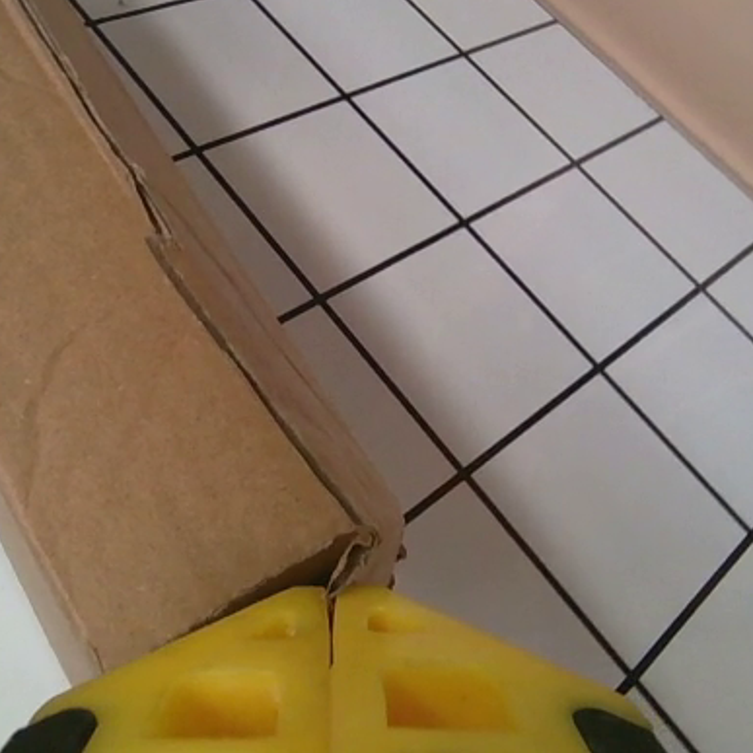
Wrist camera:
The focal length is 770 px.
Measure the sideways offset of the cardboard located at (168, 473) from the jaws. 2.3 cm to the left
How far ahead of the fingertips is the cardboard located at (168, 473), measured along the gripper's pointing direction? 2.5 cm
